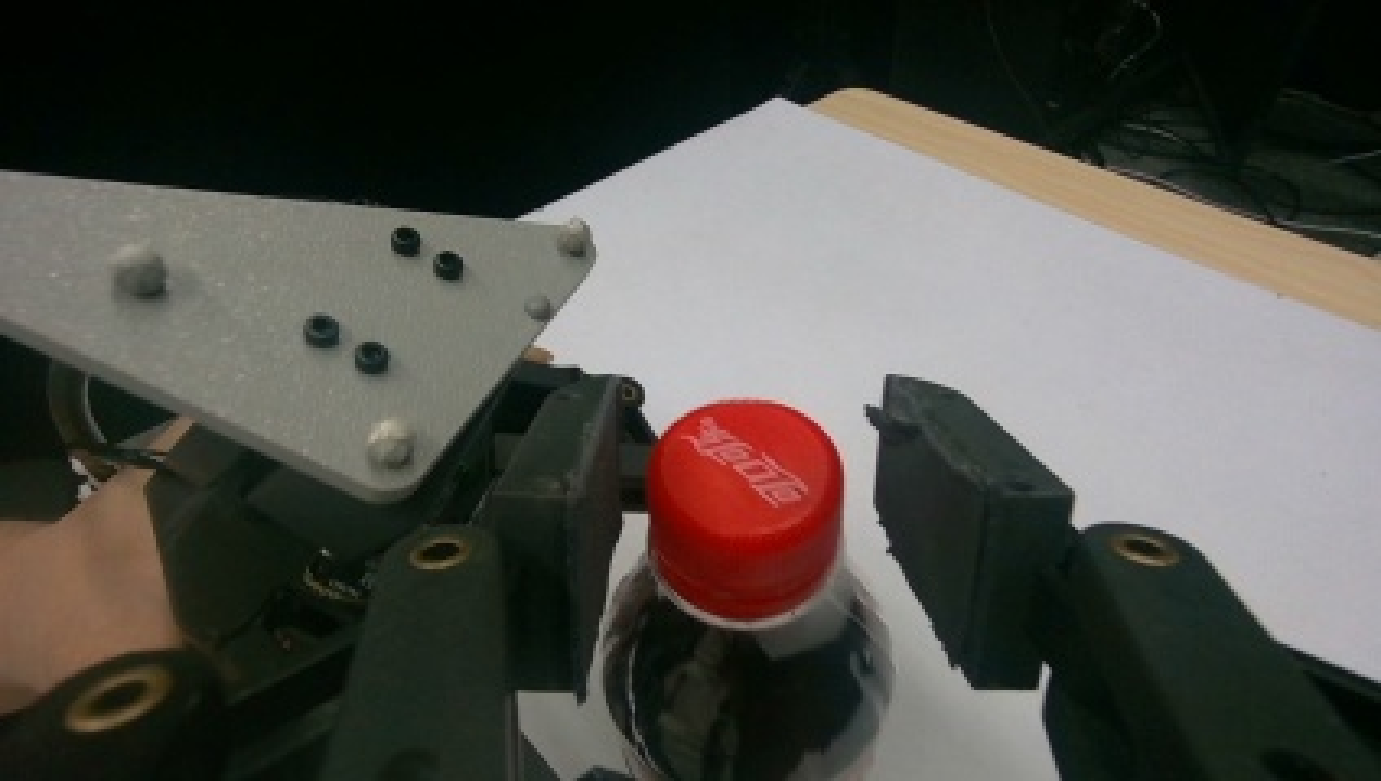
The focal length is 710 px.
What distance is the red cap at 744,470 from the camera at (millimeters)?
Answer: 105 millimeters.
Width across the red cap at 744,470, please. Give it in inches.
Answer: 1.1 inches.
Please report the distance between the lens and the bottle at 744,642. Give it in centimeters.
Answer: 12.1 centimeters.
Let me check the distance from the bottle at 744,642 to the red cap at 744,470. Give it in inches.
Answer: 1.4 inches.
